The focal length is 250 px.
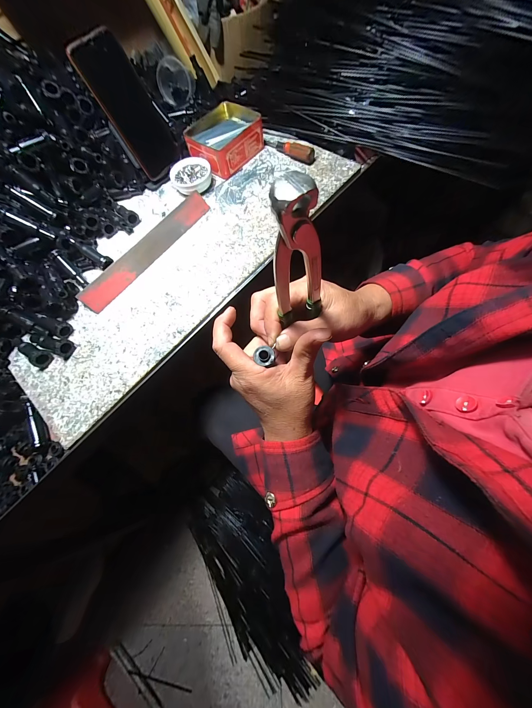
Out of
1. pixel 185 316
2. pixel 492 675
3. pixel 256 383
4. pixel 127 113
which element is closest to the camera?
pixel 492 675

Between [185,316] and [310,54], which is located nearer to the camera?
[185,316]

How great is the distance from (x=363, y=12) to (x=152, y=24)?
41.8 cm

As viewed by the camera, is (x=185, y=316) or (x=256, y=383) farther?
(x=185, y=316)

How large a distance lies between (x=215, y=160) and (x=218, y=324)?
38.9cm

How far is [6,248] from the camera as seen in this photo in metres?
0.364

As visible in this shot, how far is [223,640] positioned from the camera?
0.847m

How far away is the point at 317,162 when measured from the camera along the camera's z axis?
0.458m

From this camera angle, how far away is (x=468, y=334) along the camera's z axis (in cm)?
16.7

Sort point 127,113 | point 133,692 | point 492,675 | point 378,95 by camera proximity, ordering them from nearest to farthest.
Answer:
1. point 492,675
2. point 127,113
3. point 378,95
4. point 133,692

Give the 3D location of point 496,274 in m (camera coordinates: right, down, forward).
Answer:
(0.189, -0.066, 0.203)

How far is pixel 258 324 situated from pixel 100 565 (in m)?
1.058

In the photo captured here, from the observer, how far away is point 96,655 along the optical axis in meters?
0.826

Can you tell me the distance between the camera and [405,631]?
0.135m

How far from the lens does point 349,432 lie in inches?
9.61

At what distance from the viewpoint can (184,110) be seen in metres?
0.497

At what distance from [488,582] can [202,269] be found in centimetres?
41.9

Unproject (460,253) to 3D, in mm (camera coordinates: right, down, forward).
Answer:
(236, -122, 300)

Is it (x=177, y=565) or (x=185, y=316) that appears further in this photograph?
(x=177, y=565)

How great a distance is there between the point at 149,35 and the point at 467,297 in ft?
2.670

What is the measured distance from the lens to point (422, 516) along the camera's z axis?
0.145m

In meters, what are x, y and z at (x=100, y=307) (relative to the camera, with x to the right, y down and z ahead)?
(-0.252, -0.071, 0.377)

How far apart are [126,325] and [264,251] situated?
24.0 centimetres
